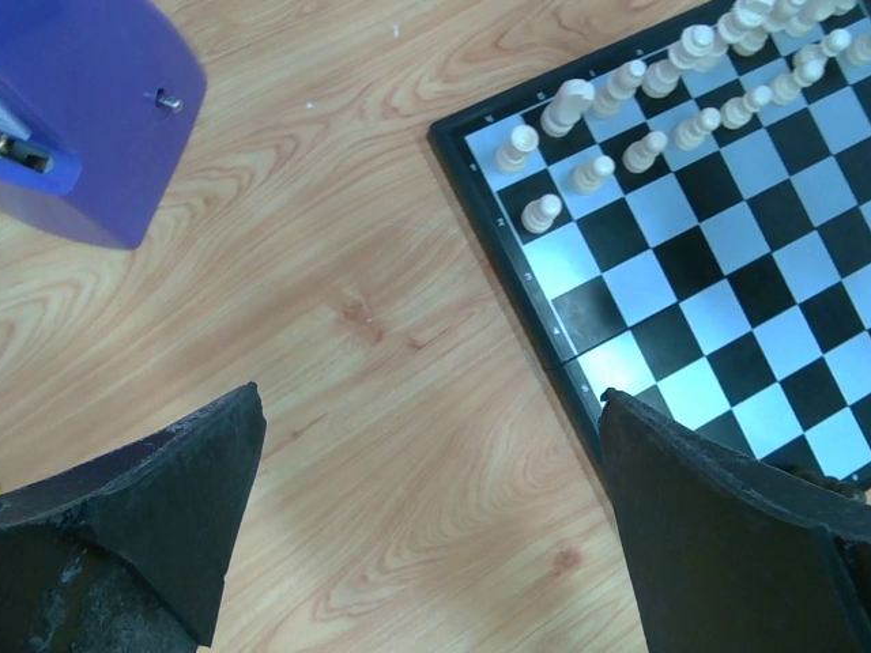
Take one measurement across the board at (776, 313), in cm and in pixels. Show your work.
Physical size ~ 28.0 cm
Opposite edges: (635, 34), (863, 486)
Size in pixels = sqrt((863 - 635)**2 + (486 - 34)**2) = 506 px
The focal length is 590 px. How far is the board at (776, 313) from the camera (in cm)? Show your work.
Distance = focal length * physical size / size in pixels = 590 * 28.0 / 506 = 32.6 cm
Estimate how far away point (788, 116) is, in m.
0.331
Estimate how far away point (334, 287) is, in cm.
30.9
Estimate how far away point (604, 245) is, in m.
0.312
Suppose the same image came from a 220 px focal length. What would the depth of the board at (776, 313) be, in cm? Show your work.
Distance = focal length * physical size / size in pixels = 220 * 28.0 / 506 = 12.2 cm
